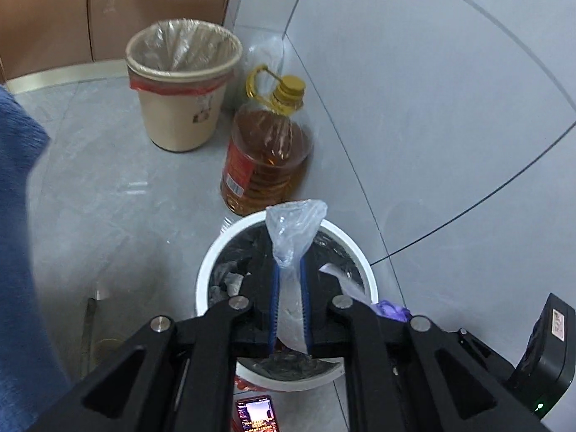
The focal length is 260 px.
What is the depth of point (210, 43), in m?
0.576
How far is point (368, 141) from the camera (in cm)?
36.0
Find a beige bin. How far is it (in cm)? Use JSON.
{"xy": [181, 62], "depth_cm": 57.8}
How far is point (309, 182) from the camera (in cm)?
53.7
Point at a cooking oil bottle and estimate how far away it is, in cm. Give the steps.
Pixel: (271, 133)
Edge pixels: (231, 135), (309, 152)
Size in the image = √((309 − 231)² + (152 − 135)²) = 80 px
Actual size ≈ 15.2 cm
Distance = focal length × actual size / size in the image = 260 × 15.2 / 80 = 49.4 cm
